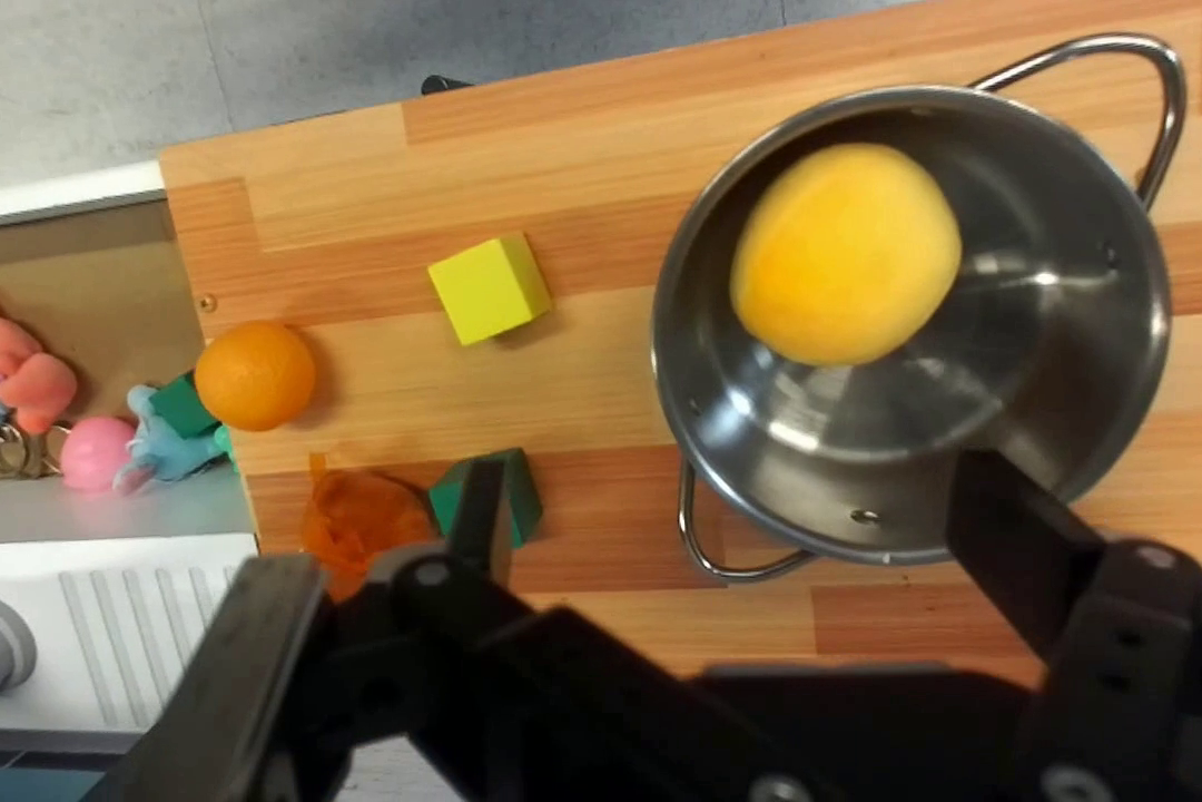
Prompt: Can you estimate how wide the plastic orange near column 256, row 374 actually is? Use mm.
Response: 41 mm

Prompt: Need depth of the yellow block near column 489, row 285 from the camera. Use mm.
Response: 270 mm

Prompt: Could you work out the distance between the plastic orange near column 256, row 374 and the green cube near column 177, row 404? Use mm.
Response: 162 mm

